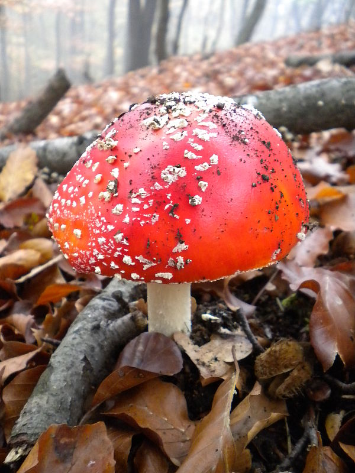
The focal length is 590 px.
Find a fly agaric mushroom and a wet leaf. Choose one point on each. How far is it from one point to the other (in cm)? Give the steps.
Fly agaric mushroom: pixel (180, 200), depth ≈ 19.9 cm
Wet leaf: pixel (141, 365), depth ≈ 23.2 cm
Gap across the image ≈ 6.5 cm
Depth gap = 23.2 - 19.9 = 3.3 cm
Straight-line distance = √(gap across the image² + depth gap²) = √(6.5² + 3.3²) = 7.3 cm
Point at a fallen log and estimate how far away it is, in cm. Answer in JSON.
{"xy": [77, 366], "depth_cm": 23.4}
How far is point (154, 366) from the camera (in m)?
0.231
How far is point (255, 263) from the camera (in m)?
0.203
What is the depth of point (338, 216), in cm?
30.6
